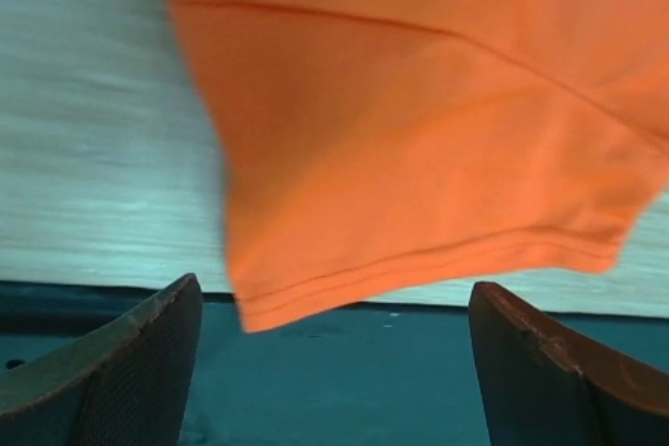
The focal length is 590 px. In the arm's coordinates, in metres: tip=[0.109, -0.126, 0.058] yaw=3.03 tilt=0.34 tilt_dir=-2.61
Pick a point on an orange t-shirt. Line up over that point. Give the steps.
Orange t-shirt: at (460, 59)
Going straight down, the gripper lands at: (296, 182)
Error right in the image ~ 0.051 m
Error up in the image ~ 0.035 m
Image right, in the arm's axes = (cos(yaw), sin(yaw)) = (cos(3.03), sin(3.03)) = (-0.994, 0.111)
Image up, in the arm's axes = (-sin(yaw), cos(yaw)) = (-0.111, -0.994)
Move = error right * image right + error up * image up = 0.051 * (-0.994, 0.111) + 0.035 * (-0.111, -0.994) = (-0.055, -0.029) m
Target = tip + move = (0.109, -0.126) + (-0.055, -0.029) = (0.054, -0.155) m
Distance to move = sqrt((-0.055)**2 + (-0.029)**2) = 0.062 m
Lined up to begin with (within 0.02 m)? 0.062 >= 0.02, so no
